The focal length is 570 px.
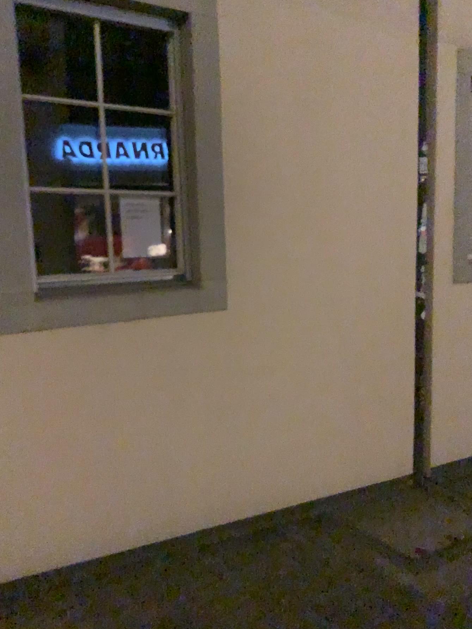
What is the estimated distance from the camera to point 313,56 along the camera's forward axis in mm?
3054

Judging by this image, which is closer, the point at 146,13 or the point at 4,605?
the point at 4,605

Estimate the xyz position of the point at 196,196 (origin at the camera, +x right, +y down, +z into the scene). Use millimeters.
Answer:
(-188, -570, 2727)

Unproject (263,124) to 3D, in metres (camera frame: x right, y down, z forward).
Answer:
(0.14, -0.98, 2.92)

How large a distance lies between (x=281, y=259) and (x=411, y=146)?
4.22ft

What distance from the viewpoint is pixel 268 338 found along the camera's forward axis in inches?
120

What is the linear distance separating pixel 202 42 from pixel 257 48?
13.5 inches

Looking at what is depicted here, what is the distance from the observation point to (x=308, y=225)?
314cm

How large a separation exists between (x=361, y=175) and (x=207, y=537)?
2.21 meters

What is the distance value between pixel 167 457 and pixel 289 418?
771 mm

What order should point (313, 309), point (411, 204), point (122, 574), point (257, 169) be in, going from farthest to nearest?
point (411, 204), point (313, 309), point (257, 169), point (122, 574)

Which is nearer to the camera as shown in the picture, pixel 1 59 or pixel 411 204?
pixel 1 59

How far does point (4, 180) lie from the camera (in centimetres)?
221

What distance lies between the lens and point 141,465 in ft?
8.80

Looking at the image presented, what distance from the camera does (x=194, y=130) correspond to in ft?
8.83

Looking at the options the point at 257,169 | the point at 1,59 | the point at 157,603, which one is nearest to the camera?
the point at 1,59

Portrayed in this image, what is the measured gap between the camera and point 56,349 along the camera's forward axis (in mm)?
2401

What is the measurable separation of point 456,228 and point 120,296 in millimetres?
2443

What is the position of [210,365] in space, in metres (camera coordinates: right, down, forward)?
(-0.13, 0.26, 2.86)

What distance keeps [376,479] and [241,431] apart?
121 centimetres

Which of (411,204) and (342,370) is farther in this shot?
(411,204)

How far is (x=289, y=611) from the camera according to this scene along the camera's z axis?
7.74ft

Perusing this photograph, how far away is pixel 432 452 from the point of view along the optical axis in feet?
13.1
